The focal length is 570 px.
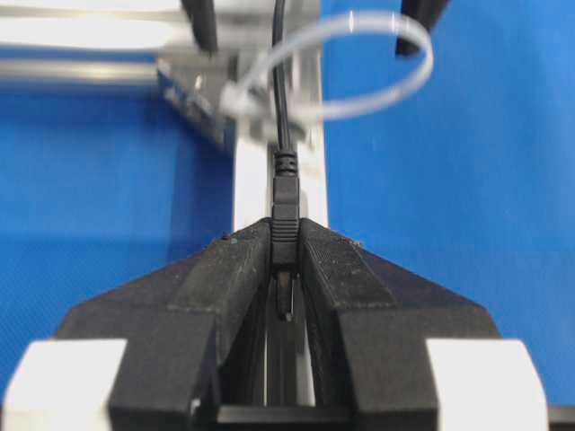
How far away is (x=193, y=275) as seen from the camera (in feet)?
0.31

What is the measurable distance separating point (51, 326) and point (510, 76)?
0.687ft

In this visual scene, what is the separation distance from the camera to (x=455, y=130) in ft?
0.76

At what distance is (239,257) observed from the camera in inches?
4.25

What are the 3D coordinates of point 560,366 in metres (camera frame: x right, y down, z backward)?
(0.094, 0.052, -0.189)

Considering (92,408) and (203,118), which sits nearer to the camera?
(92,408)

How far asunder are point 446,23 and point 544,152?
0.07 m

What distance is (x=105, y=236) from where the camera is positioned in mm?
202

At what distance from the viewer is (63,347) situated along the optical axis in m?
0.07

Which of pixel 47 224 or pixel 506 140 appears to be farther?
pixel 506 140

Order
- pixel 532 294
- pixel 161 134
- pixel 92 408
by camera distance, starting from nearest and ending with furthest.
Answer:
pixel 92 408 → pixel 532 294 → pixel 161 134

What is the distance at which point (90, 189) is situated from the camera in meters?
0.21

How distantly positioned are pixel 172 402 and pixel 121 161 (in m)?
0.17

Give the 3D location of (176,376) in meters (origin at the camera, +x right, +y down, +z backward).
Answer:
(-0.011, 0.018, -0.063)

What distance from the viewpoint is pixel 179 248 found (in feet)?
0.66

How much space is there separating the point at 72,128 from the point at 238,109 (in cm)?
7.6

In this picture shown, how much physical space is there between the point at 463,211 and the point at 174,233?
0.11m

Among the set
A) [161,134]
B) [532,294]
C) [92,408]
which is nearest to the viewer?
[92,408]

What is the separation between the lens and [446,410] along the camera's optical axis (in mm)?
60

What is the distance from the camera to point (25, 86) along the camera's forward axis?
0.734ft

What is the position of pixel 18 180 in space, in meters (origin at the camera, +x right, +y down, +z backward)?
(-0.095, -0.012, -0.210)

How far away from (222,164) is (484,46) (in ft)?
0.44
